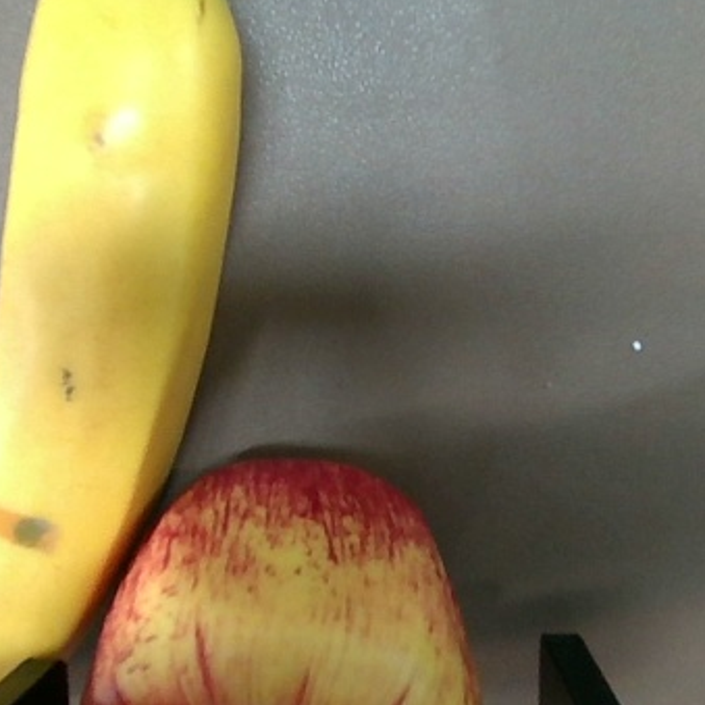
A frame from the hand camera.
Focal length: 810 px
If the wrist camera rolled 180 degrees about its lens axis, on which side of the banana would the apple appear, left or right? left
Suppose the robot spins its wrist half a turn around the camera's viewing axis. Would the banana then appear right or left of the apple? right
